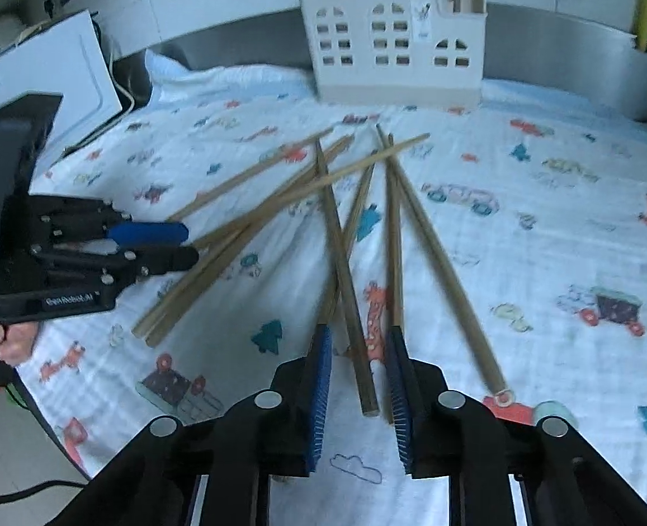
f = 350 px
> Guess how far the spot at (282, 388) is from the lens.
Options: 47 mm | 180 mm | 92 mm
92 mm
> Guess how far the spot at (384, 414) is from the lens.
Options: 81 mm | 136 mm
136 mm
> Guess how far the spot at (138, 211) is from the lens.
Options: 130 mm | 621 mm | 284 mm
284 mm
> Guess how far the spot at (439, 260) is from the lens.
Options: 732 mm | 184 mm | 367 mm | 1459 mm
184 mm
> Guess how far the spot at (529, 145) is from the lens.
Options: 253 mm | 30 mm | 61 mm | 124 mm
253 mm
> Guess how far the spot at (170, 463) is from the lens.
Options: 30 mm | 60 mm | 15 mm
60 mm
